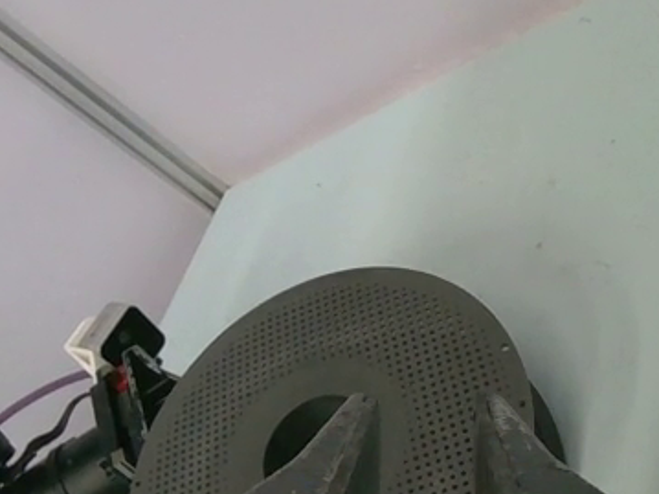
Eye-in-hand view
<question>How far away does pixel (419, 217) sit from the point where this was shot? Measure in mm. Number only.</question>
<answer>606</answer>
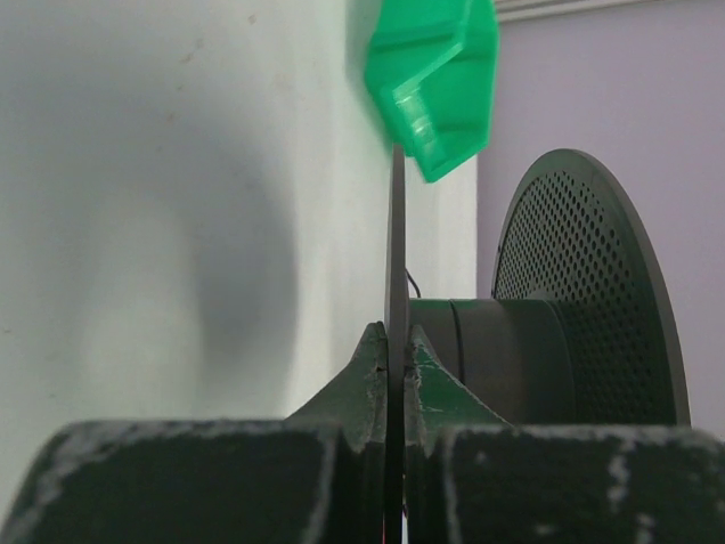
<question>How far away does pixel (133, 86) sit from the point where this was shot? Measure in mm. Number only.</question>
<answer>202</answer>
